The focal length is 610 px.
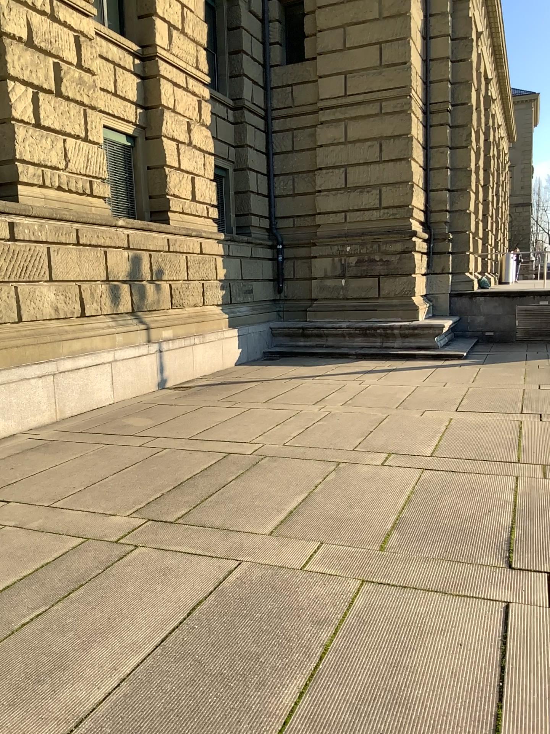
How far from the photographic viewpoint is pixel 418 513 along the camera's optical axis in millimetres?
4191

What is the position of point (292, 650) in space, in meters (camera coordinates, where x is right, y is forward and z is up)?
(0.08, 2.69, -1.29)

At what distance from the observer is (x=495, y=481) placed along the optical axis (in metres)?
4.66

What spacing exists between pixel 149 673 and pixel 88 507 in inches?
81.3

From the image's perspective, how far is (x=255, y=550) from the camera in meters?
3.75

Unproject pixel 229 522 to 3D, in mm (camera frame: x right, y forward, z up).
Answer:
(-309, 4199, -1126)

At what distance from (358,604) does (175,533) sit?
4.78 feet

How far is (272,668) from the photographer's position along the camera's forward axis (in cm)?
258

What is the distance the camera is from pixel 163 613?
120 inches

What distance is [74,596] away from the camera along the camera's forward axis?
10.7 ft

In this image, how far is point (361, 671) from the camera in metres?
2.55

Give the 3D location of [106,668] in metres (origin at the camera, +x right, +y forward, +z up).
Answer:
(-0.73, 2.63, -1.34)

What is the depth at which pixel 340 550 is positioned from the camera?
145 inches

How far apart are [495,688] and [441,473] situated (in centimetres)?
261

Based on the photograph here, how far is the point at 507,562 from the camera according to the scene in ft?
11.2
